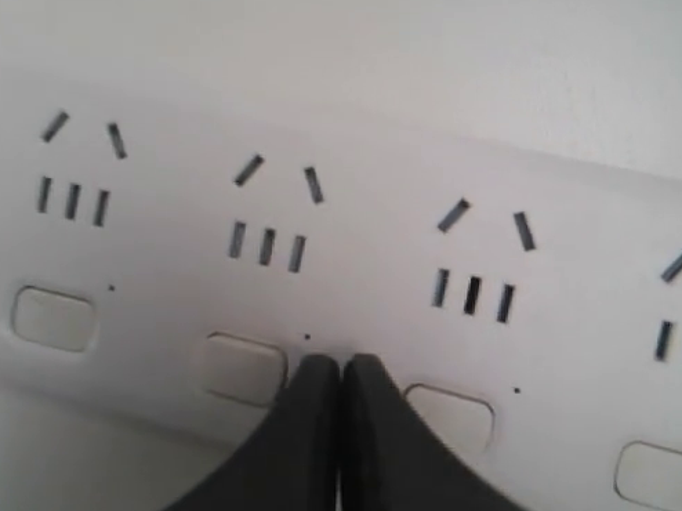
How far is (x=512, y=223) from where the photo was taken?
12.9 centimetres

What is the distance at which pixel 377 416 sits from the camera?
0.304 feet

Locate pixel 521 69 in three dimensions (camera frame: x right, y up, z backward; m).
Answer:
(0.040, 0.041, -0.151)

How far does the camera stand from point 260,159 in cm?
13.3

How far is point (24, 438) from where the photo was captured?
16.9cm

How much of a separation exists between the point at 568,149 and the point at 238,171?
0.073 metres

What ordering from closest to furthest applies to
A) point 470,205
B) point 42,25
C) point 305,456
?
point 305,456
point 470,205
point 42,25

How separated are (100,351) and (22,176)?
38 millimetres

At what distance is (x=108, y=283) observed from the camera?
0.137 m

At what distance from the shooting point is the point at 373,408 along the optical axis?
95mm

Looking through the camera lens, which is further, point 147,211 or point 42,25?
point 42,25

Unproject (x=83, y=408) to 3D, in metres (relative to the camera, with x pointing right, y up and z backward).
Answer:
(-0.063, -0.037, -0.166)

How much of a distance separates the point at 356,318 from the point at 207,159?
4.3 cm

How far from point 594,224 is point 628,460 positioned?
0.146 ft

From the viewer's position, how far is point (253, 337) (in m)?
0.135

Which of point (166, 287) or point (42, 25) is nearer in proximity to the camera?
point (166, 287)

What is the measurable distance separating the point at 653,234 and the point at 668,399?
0.101 feet

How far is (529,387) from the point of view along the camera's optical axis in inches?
5.14

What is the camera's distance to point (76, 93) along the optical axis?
0.135m

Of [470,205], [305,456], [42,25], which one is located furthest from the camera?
[42,25]

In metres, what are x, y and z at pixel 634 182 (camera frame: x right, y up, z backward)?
(0.054, 0.013, -0.127)

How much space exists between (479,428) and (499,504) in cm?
6.2
